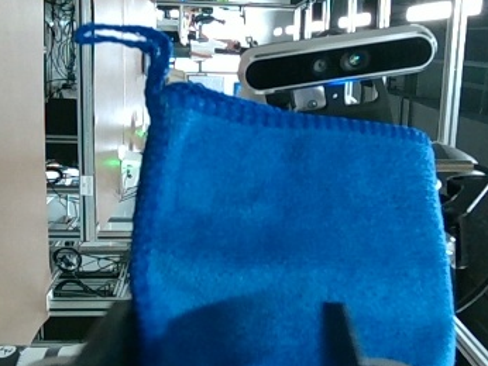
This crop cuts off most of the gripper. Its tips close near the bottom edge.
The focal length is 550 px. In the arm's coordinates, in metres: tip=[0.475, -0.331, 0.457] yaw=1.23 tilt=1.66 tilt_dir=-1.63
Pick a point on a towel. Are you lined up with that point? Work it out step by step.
Towel: pixel (275, 214)
Going straight down, the gripper lands: left of the image
Offset right in the image ≈ 0.006 m
Offset up in the image ≈ -0.040 m
Image right, in the arm's axes = (cos(yaw), sin(yaw)) = (cos(1.23), sin(1.23)) = (0.334, 0.942)
Image up, in the arm's axes = (-sin(yaw), cos(yaw)) = (-0.942, 0.334)
Move = offset right × image right + offset up × image up = 0.006 × (0.334, 0.942) + (-0.040) × (-0.942, 0.334) = (0.040, -0.008) m
Goal = tip + move = (0.475, -0.331) + (0.040, -0.008) = (0.515, -0.339) m
Distance to move = √(0.040² + (-0.008)²) = 0.041 m
Lined up (within 0.02 m)? 0.041 ≥ 0.02, so no
